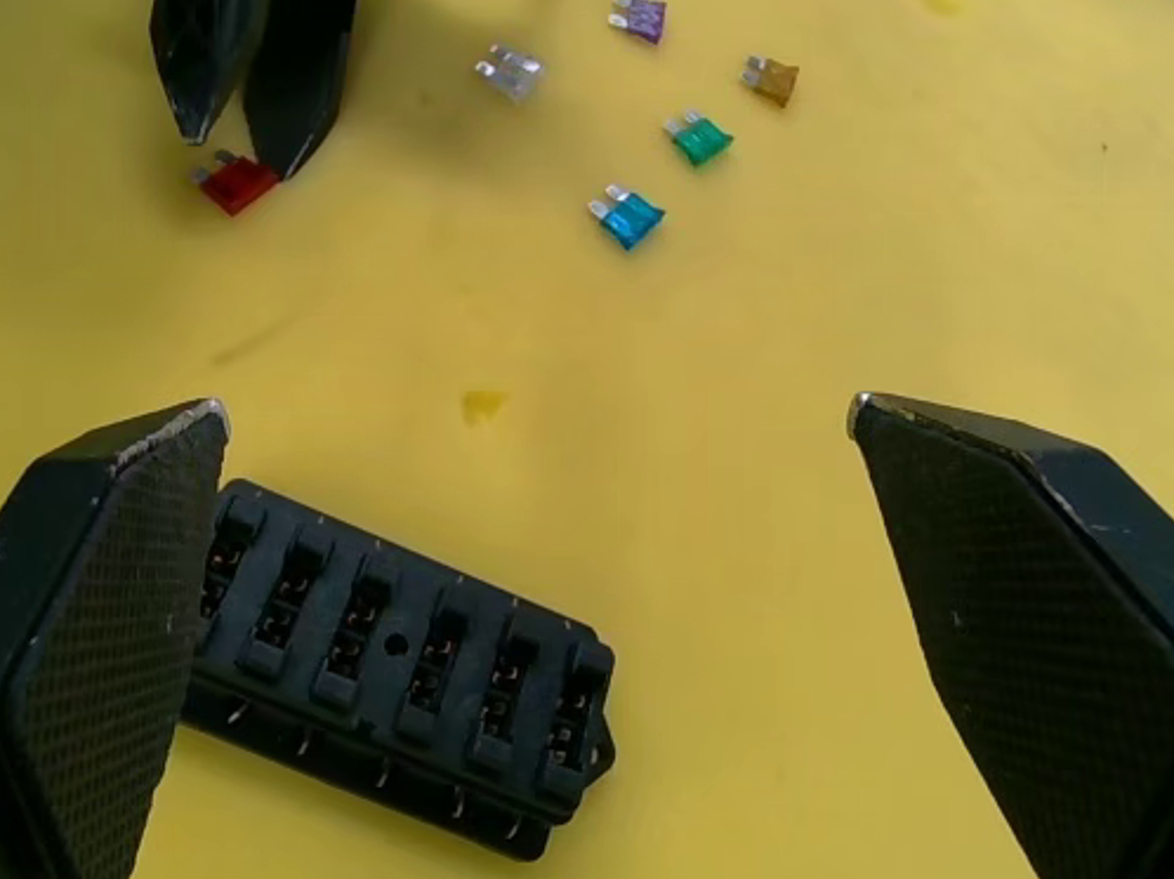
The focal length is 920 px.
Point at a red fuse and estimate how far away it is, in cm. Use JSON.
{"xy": [241, 177], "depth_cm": 24.8}
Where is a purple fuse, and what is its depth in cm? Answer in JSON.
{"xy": [640, 17], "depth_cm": 31.8}
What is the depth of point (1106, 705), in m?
0.064
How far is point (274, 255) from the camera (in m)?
0.240
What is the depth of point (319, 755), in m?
0.182
